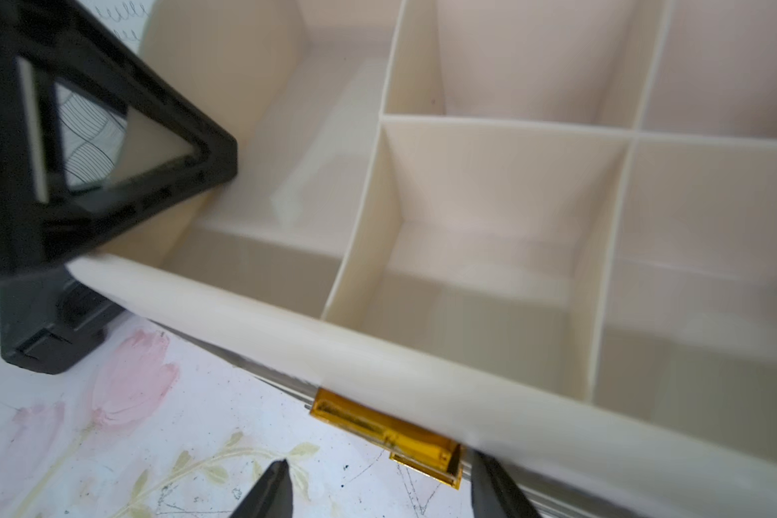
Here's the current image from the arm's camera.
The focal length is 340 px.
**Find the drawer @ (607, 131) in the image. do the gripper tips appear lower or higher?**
lower

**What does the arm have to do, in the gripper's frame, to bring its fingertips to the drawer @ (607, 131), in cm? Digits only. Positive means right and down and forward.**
(4.7, -8.4, 1.4)

